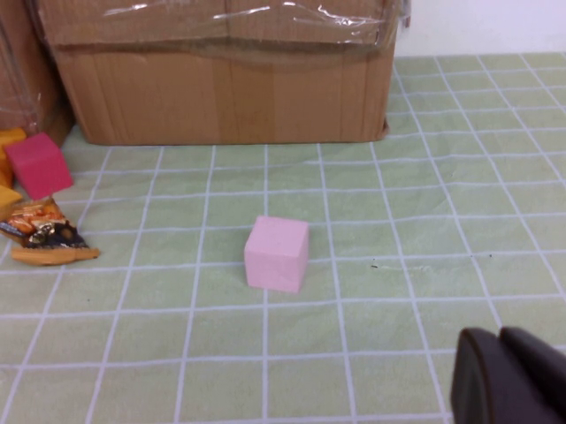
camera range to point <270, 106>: 21.8in
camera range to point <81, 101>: 21.8in
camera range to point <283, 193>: 20.4in
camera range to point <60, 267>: 17.7in
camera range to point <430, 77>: 27.2in
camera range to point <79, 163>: 22.1in
